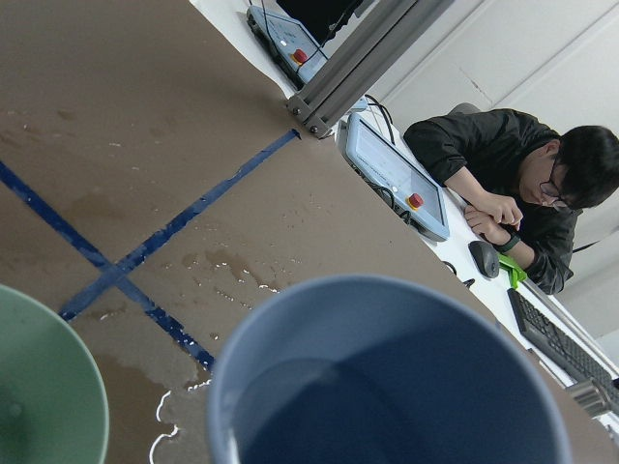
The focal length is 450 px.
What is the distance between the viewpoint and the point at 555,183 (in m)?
1.161

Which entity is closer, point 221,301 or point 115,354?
point 115,354

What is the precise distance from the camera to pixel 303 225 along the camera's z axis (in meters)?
0.457

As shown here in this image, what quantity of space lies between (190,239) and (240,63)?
0.328 meters

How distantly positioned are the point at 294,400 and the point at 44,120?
26.9 centimetres

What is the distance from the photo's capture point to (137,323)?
270mm

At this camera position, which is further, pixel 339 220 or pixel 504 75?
pixel 504 75

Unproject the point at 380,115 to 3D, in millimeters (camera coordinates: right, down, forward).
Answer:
(189, -312, 1211)

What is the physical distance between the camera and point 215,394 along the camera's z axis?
0.433 ft

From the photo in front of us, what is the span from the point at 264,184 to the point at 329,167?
14.6cm

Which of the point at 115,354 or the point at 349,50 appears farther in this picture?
the point at 349,50

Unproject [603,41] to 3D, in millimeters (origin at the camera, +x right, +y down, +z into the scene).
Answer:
(1303, -845, 1981)

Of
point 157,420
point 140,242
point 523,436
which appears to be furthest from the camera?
point 140,242

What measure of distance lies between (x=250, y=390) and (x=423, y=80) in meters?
2.373

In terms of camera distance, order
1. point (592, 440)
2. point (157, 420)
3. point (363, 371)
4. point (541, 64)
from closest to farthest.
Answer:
1. point (363, 371)
2. point (157, 420)
3. point (592, 440)
4. point (541, 64)

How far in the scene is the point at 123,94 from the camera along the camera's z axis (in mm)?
386

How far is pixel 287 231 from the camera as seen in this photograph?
43.3 centimetres

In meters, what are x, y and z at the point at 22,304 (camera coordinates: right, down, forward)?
(-0.122, 0.032, 0.190)

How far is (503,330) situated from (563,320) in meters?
0.731

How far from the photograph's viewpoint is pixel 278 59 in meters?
0.934

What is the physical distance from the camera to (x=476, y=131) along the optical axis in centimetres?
125.5

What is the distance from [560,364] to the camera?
40.35 inches

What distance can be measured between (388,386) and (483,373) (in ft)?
0.126
